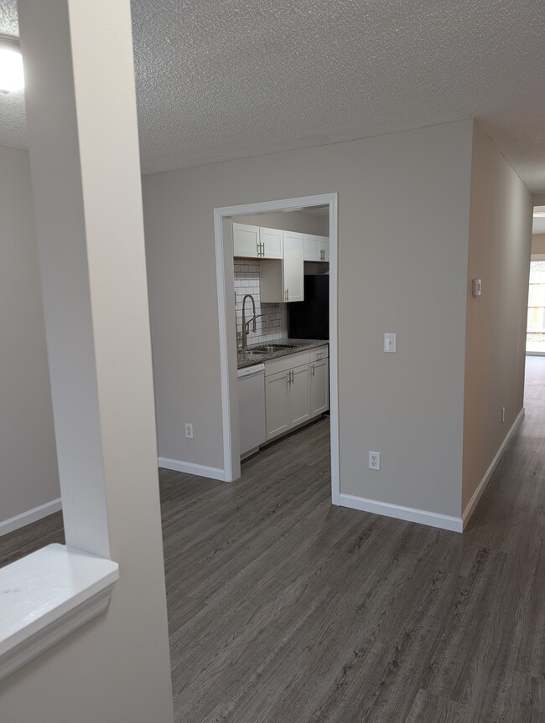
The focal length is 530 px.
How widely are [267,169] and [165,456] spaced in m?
2.54

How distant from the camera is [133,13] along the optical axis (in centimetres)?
167

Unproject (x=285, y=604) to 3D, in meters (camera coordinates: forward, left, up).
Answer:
(2.65, -0.07, -1.23)

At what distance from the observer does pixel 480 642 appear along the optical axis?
7.65 feet

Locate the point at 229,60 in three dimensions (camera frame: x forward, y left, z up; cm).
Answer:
(205, 17, 117)

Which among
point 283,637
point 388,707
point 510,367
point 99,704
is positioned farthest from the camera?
point 510,367

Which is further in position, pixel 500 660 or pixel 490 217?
pixel 490 217

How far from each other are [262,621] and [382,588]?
0.67 metres

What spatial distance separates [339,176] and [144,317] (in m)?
2.65

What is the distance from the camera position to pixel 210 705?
6.64 ft

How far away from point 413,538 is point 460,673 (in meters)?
1.11

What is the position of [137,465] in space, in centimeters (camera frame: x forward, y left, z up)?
(110, 28, -22)

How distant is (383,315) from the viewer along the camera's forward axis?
3.37m

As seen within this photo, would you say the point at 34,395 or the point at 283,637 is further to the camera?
the point at 34,395

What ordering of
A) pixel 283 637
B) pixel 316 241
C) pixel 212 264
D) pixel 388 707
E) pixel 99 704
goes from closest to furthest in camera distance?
pixel 99 704, pixel 388 707, pixel 283 637, pixel 212 264, pixel 316 241

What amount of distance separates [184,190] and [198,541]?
2605 mm

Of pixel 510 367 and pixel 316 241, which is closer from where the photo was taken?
pixel 510 367

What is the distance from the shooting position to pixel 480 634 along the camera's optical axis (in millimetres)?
2387

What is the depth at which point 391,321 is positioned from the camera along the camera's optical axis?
11.0ft

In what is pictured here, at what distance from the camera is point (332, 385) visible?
3617 millimetres

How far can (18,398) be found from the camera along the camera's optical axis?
138 inches

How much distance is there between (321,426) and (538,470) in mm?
2237

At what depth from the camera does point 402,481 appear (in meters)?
3.47
